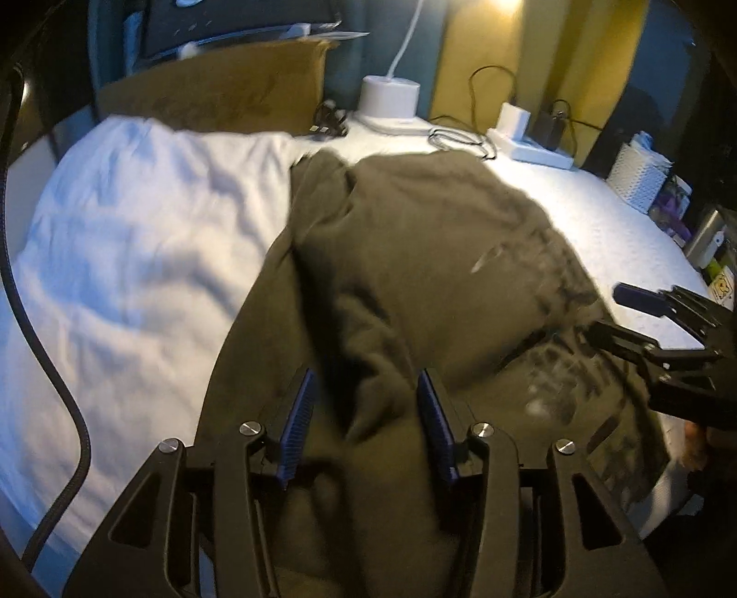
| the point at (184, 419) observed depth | 3.4 in. |
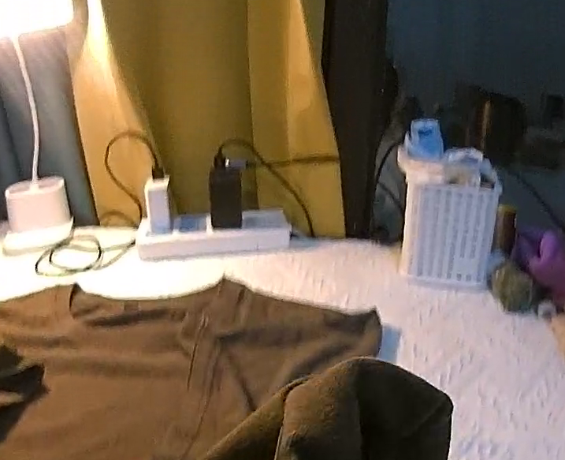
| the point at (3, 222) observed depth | 27.3 in. |
